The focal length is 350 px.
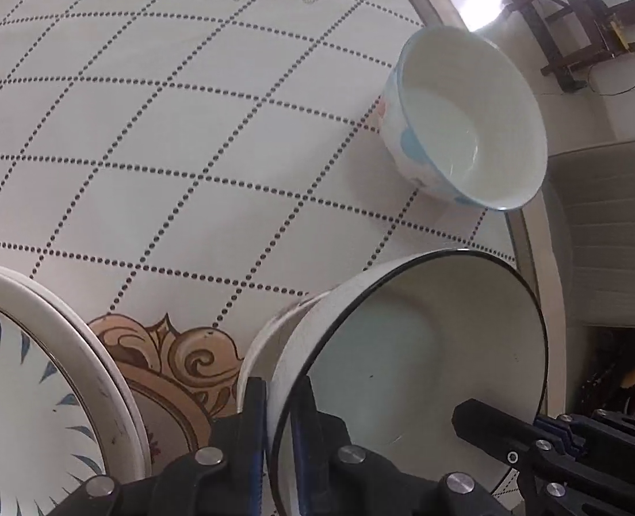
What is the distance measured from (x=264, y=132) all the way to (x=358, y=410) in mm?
159

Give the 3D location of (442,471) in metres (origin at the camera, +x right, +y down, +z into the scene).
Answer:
(0.059, 0.093, 0.130)

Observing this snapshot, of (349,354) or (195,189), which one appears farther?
(195,189)

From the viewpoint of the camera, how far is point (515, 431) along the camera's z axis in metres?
0.107

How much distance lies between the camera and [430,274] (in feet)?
0.427

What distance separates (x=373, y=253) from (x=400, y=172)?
0.057 m

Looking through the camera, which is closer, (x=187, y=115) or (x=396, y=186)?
(x=187, y=115)

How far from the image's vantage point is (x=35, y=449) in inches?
5.46

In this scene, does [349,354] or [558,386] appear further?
[558,386]

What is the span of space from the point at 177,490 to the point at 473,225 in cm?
24.6

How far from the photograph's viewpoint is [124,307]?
17.8 cm

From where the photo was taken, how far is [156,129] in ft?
0.595

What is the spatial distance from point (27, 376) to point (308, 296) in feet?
0.572

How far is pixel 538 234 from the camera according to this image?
263mm

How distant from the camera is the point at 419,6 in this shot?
23.2 centimetres

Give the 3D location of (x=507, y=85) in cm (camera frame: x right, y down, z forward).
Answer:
(12.7, -11.6, 18.9)

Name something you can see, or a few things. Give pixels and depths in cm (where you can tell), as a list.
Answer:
- round table [134, 132]: 17.8 cm
- dark wooden chair [600, 12]

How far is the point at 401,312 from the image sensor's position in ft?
0.451
